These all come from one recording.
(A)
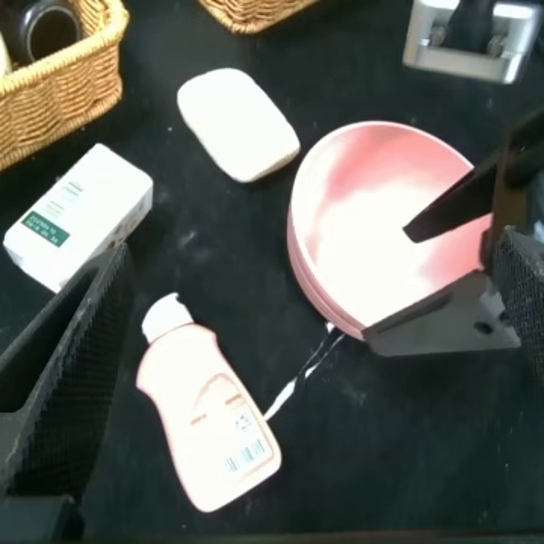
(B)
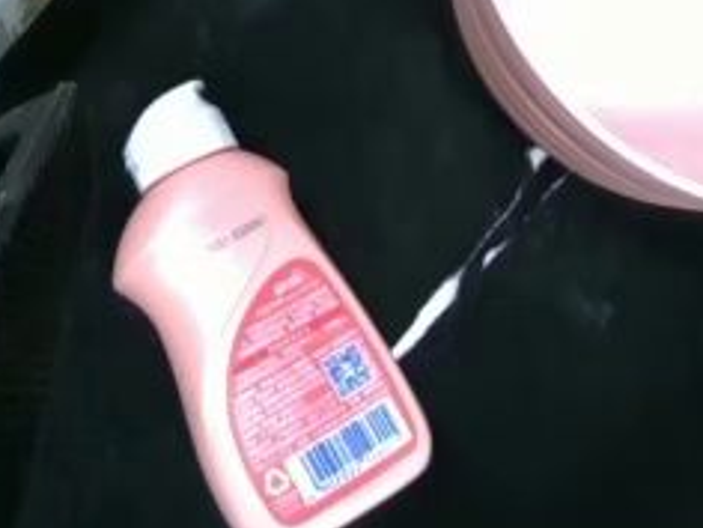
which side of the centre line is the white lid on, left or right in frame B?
left

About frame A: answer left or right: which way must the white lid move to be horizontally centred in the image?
right

